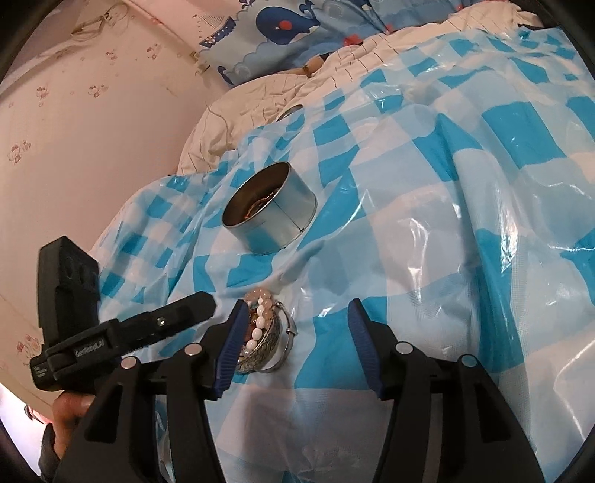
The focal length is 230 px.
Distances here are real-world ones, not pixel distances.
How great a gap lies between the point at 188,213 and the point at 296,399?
524 millimetres

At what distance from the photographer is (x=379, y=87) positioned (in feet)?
0.948

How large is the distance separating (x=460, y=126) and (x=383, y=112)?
7.69 inches

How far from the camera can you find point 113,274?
0.371 metres

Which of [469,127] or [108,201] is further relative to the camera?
[108,201]

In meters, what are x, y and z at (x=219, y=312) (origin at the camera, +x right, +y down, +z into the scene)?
(-0.088, 0.069, 0.235)

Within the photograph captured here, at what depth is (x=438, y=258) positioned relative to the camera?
0.105 meters

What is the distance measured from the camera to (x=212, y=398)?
0.206 ft

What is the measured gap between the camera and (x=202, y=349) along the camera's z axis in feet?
0.247

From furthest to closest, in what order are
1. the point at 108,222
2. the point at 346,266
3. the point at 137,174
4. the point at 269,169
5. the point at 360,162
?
the point at 137,174, the point at 108,222, the point at 269,169, the point at 360,162, the point at 346,266

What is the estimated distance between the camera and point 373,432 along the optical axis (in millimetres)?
71

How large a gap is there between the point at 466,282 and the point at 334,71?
31.27 inches

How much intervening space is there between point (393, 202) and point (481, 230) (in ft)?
0.206

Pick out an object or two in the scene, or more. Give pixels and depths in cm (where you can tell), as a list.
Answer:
- blue-and-white checked plastic sheet [464, 185]: 9.2 cm
- round silver tin [269, 207]: 20.3 cm
- pink wall [93, 130]

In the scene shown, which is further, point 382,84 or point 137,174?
point 137,174

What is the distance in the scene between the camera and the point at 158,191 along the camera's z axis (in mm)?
483

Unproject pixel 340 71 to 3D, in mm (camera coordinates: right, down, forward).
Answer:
(131, -575, 565)

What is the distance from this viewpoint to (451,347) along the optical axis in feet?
0.261
